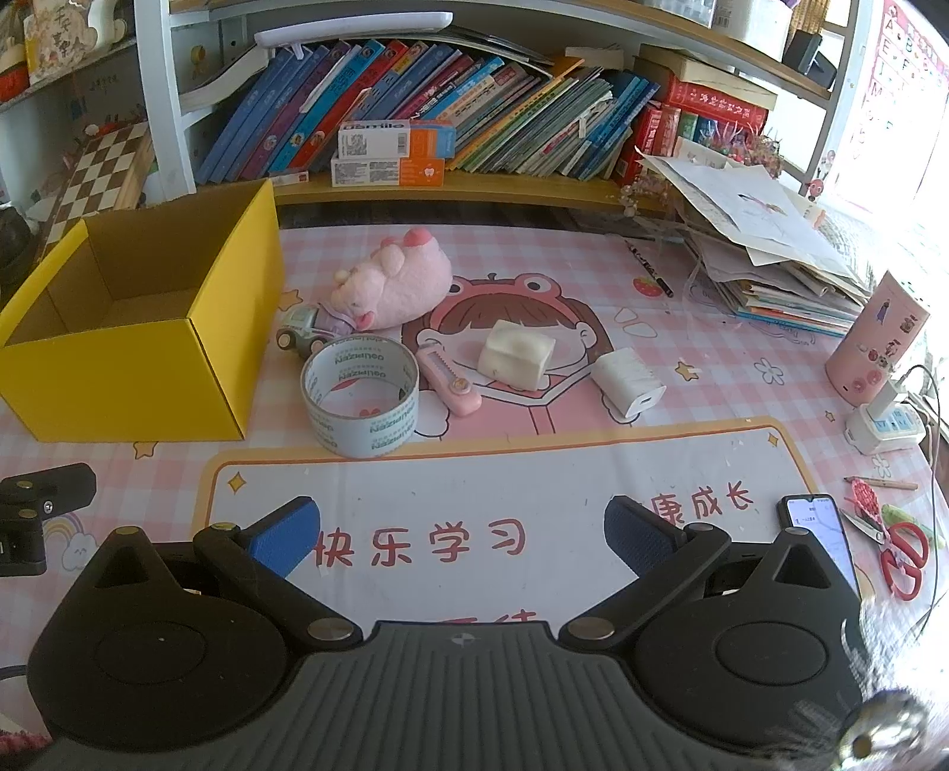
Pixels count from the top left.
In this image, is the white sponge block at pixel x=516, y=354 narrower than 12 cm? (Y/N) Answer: Y
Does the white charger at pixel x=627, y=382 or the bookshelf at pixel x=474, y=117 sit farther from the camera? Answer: I think the bookshelf.
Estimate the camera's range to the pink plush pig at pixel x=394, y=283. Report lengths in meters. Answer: Its depth is about 0.357 m.
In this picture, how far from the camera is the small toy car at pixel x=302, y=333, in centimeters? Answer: I'd say 32.7 cm.
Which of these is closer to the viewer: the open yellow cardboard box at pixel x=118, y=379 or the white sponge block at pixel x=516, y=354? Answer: The open yellow cardboard box is the nearer one.
